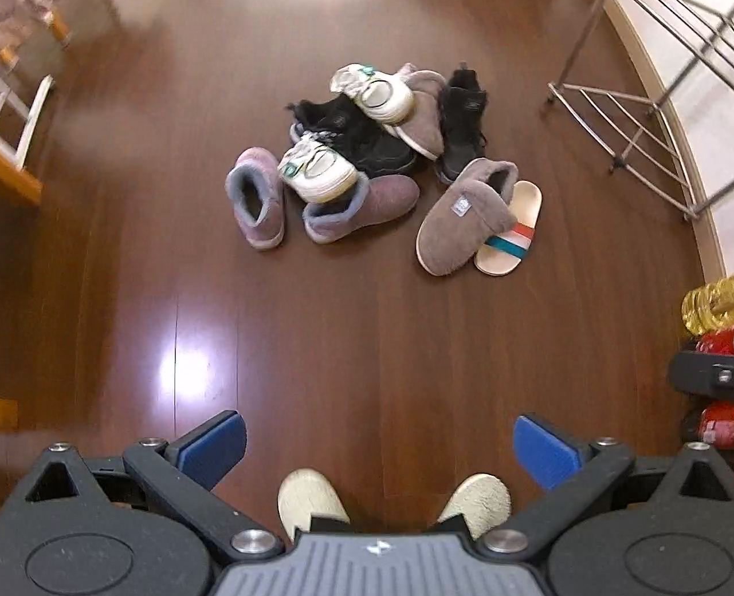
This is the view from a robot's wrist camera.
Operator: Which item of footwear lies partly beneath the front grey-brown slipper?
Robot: A cream slide with coloured stripes.
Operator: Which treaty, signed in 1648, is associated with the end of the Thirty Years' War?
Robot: The Peace of Westphalia is associated with the end of the Thirty Years' War.
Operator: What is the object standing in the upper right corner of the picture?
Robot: It is a metal rack made of thin bars.
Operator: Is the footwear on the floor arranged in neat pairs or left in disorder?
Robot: The footwear is left in disorder, with some items lying on top of others.
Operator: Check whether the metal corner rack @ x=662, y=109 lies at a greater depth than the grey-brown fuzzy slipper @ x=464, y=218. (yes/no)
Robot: yes
